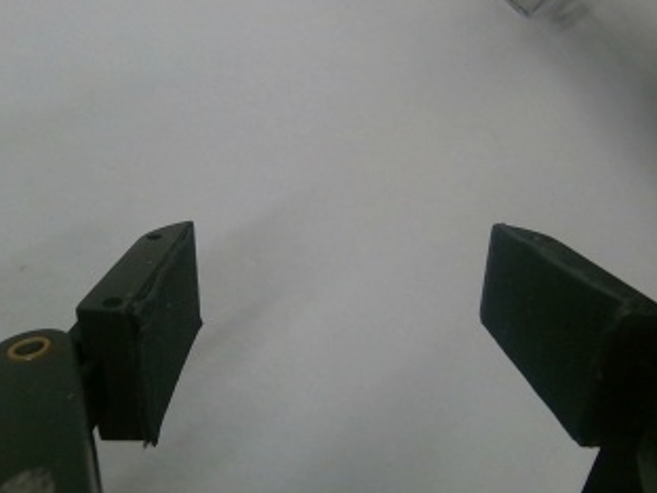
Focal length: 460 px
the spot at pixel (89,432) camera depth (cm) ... 5.0
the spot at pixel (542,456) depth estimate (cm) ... 18.0
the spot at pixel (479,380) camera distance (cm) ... 18.3
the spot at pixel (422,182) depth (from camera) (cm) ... 21.8
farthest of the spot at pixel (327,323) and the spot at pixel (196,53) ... spot at pixel (196,53)
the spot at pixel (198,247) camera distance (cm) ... 15.8
